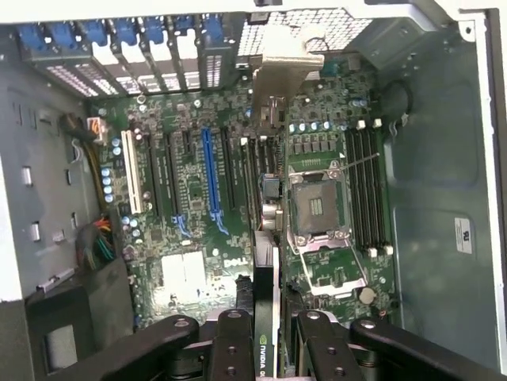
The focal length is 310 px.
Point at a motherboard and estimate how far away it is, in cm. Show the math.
Position in the image: (188, 168)
Edges: (121, 226), (384, 184)
Span in pixels = sqrt((384 - 121)**2 + (226 - 184)**2) = 266 px
True span ~ 30.3 cm
Depth = focal length * true span / span in pixels = 310 * 30.3 / 266 = 35.3 cm
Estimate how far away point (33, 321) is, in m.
0.193
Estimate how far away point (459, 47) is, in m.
0.239
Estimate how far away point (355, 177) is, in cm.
36.6
